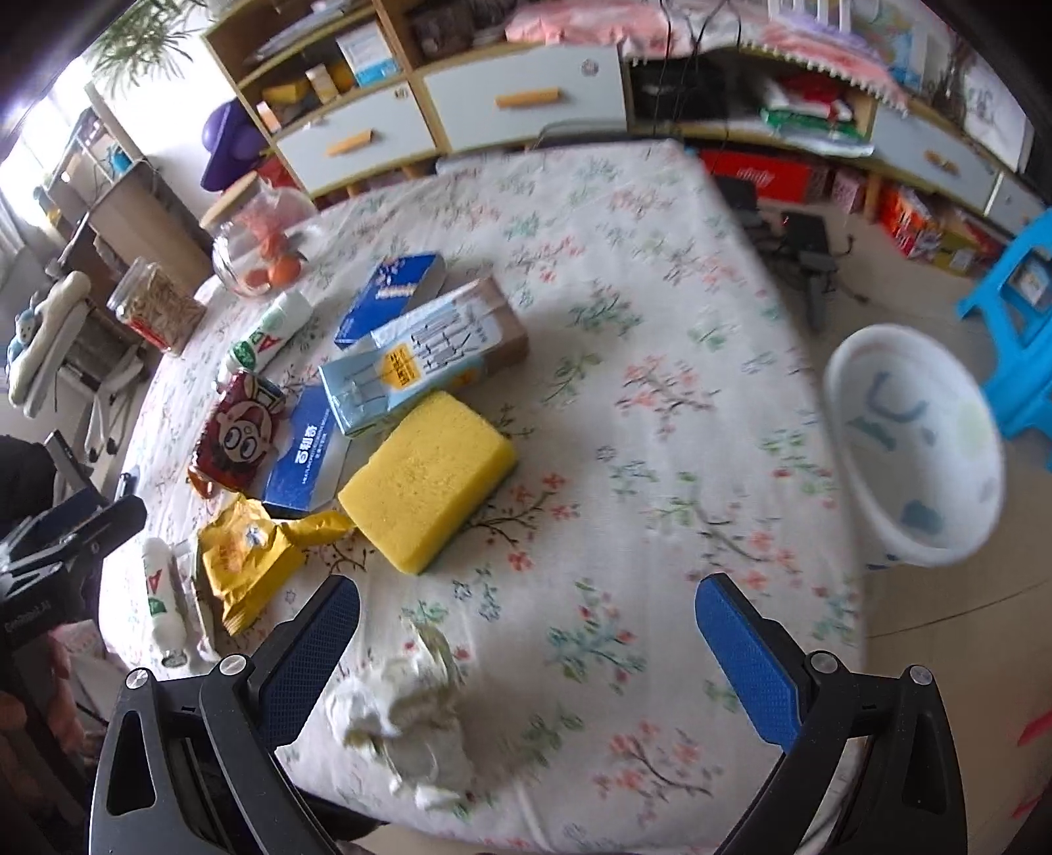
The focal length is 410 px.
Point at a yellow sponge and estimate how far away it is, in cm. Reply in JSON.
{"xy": [444, 458], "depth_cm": 20.0}
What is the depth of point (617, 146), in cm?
33.7
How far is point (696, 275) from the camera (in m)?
0.249
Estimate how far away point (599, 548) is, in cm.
19.6
